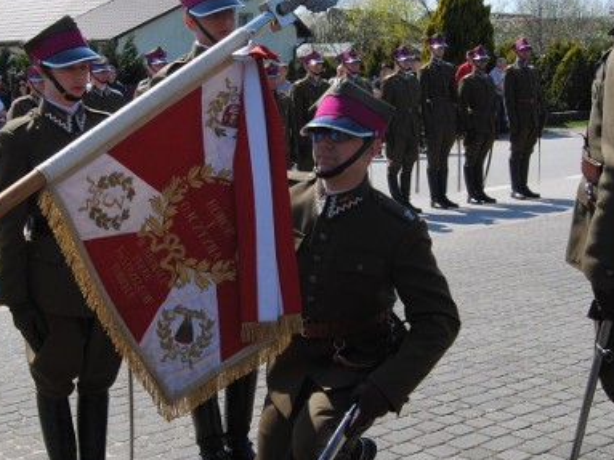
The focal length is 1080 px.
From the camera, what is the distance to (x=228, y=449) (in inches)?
206

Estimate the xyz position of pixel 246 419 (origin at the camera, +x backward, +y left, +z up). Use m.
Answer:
(-5.21, 0.29, -0.91)

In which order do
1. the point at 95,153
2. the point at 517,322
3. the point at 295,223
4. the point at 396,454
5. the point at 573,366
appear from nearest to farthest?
the point at 95,153 < the point at 295,223 < the point at 396,454 < the point at 573,366 < the point at 517,322

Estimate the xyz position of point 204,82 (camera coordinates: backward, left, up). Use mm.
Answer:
(-3580, 341, 490)

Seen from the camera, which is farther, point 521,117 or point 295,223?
point 521,117

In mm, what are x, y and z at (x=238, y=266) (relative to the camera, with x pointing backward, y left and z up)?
(-3716, 238, -126)

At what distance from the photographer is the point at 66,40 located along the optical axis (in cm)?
492

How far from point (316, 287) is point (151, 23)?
38.6 m

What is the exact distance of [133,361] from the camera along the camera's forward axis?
3670 millimetres

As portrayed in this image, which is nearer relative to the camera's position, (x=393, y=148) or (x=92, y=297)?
(x=92, y=297)

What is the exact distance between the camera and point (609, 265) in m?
3.57

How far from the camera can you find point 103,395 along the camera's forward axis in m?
4.76

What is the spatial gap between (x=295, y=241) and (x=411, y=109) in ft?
36.6

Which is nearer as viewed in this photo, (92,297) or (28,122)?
(92,297)

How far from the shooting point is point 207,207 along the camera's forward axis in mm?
3674

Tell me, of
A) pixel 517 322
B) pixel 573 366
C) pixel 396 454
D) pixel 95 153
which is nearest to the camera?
pixel 95 153

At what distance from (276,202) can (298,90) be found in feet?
38.6

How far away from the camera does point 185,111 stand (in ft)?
11.7

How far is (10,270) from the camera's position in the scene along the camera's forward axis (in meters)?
4.46

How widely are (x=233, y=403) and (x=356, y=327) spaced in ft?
4.59

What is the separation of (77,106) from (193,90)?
58.2 inches

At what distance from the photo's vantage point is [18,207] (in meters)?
4.39

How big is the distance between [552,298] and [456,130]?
7.14m
